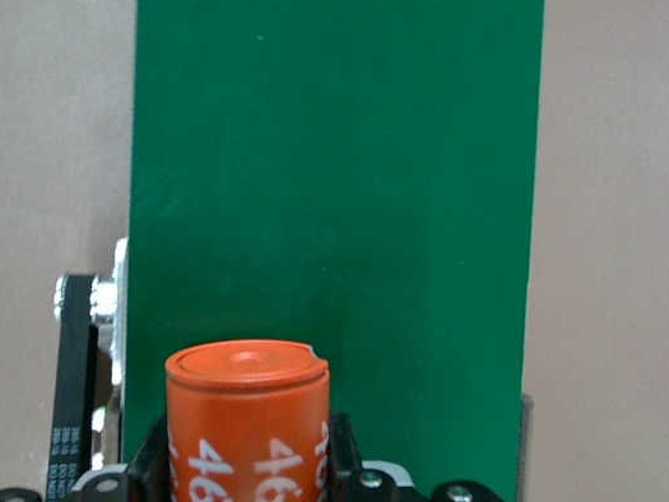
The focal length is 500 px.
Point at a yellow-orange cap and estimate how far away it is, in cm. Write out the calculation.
Location: (250, 365)
Endpoints: (166, 365), (326, 365)
Span in the image = 326 − 166 = 160 px
True span ≈ 4.3 cm
Distance from the camera = focal length × true span / span in the image = 500 × 4.3 / 160 = 13.4 cm
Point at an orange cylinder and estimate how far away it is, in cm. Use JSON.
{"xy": [247, 400], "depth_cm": 11.4}
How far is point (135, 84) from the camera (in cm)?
15.6
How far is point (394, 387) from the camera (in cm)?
17.8
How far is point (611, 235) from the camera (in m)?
0.285
